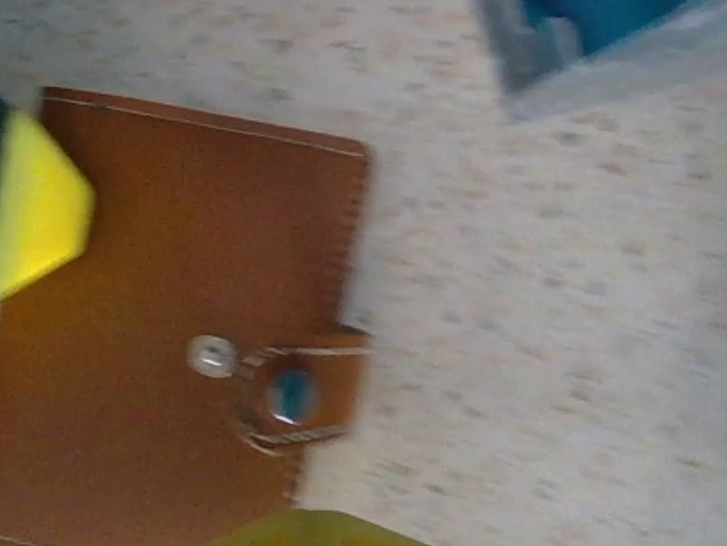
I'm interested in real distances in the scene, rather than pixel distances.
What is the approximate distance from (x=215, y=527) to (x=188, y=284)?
0.183ft

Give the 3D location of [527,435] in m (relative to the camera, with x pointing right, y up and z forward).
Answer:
(0.039, -0.039, 0.168)

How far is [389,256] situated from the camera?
6.59 inches

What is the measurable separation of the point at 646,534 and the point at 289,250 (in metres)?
0.11

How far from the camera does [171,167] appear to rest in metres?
0.15

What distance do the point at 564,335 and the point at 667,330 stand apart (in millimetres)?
24

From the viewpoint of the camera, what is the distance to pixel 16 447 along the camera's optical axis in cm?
15.2

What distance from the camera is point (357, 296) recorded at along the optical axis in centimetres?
16.7

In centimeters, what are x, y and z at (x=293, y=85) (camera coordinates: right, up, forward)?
(-1.7, 4.5, 16.8)

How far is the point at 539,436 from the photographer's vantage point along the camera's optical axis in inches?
6.62

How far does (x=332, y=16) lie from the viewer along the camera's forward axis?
6.64 inches

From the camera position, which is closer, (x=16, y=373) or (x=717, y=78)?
(x=16, y=373)

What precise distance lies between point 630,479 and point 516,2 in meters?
0.11

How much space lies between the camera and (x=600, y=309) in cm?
17.0

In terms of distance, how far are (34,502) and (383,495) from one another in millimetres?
82

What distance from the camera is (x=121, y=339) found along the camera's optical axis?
6.01 inches

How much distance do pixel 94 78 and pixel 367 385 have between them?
0.10 m

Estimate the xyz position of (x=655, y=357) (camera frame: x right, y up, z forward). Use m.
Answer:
(0.069, -0.020, 0.170)

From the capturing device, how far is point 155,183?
0.505 ft
